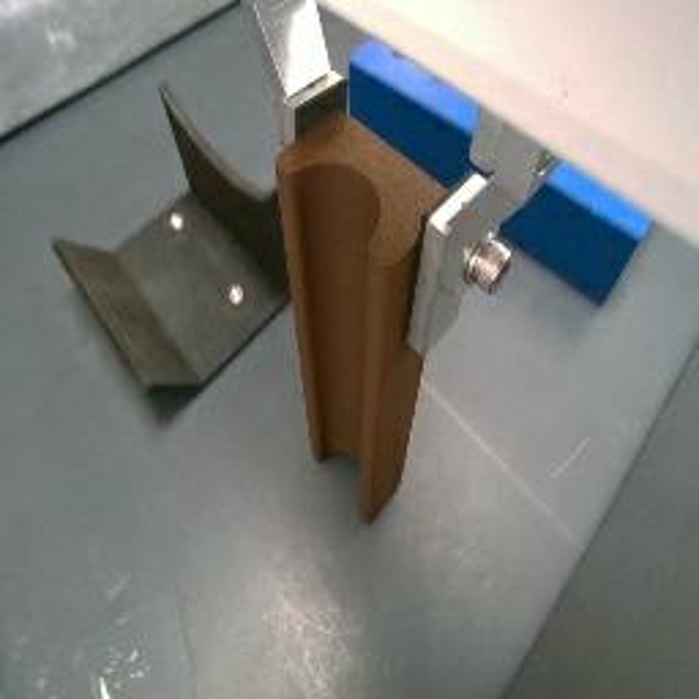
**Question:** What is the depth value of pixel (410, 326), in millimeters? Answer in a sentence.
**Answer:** I'd say 148 mm.

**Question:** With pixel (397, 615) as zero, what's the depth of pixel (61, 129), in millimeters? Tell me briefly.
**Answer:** by 175 mm

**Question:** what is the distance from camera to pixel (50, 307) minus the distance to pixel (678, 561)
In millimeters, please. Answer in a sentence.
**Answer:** Pixel (50, 307) is farther by 116 mm.

